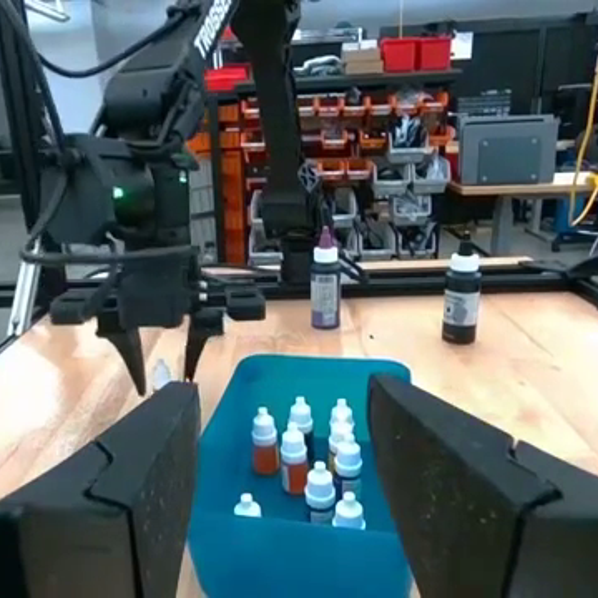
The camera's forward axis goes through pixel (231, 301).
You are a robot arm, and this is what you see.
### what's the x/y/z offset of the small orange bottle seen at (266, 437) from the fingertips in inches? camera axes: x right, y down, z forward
(0.4, 3.2, 11.2)

